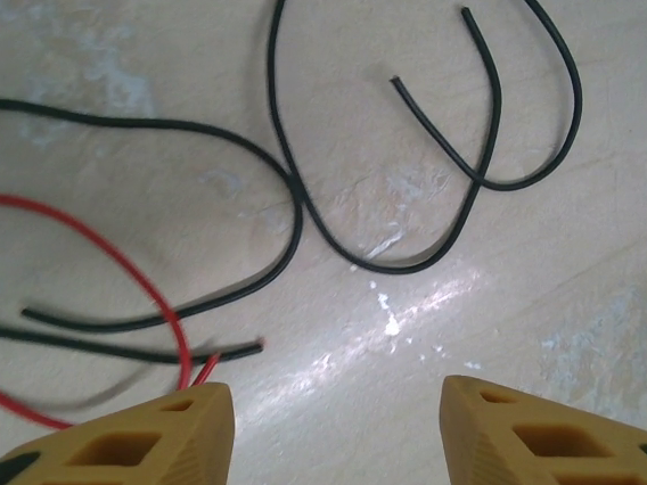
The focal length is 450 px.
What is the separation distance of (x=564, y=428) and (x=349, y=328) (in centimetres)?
11.1

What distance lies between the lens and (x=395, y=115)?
0.562 ft

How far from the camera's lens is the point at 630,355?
0.219 m

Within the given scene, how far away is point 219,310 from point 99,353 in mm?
42

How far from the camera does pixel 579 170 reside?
197 millimetres

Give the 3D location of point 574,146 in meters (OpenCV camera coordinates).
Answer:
(0.112, -0.043, 0.195)

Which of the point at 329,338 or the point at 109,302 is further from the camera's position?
the point at 329,338

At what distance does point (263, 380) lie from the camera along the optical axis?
0.171 metres

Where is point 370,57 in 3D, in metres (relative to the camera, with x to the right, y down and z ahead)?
(0.018, -0.070, 0.166)

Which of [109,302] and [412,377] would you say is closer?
[109,302]

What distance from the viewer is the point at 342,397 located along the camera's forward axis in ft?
0.592

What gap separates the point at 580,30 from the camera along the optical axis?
0.188 meters

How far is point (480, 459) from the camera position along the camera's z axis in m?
0.071

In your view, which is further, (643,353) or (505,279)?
(643,353)

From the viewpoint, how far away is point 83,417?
0.155 metres

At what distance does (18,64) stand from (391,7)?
0.420 ft

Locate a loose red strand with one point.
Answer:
(180, 330)

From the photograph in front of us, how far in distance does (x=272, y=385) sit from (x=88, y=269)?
0.079m
